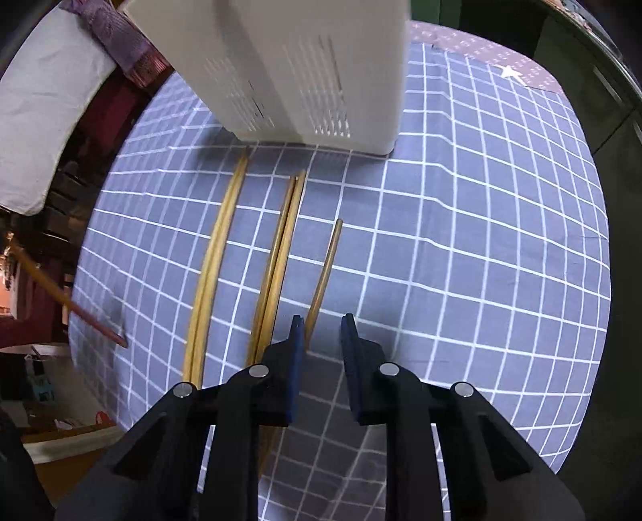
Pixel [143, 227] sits 19.6 centimeters from the camera.
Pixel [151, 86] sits 80.7 centimeters from the camera.
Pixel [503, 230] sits 13.2 centimeters from the camera.
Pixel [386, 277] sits 14.3 centimeters from the camera.
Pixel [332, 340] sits 14.2 centimeters from the camera.
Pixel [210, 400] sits 6.6 centimeters from the camera.
